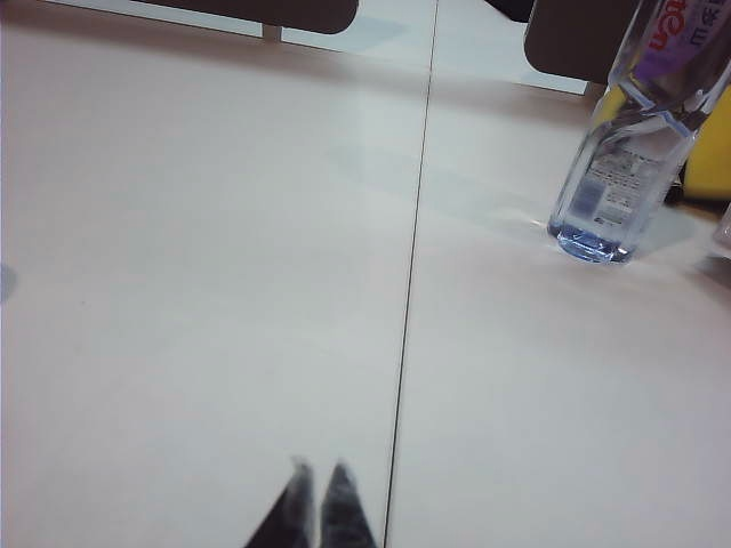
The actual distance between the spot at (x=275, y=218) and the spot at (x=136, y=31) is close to 40.6 cm.
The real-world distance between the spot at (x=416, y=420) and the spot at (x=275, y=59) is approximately 48.9 cm.
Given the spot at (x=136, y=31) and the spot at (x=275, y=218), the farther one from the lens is the spot at (x=136, y=31).
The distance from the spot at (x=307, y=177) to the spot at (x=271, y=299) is 14.1 cm.
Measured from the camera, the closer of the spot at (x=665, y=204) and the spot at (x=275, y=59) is the spot at (x=665, y=204).
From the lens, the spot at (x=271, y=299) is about 28.8 cm away.
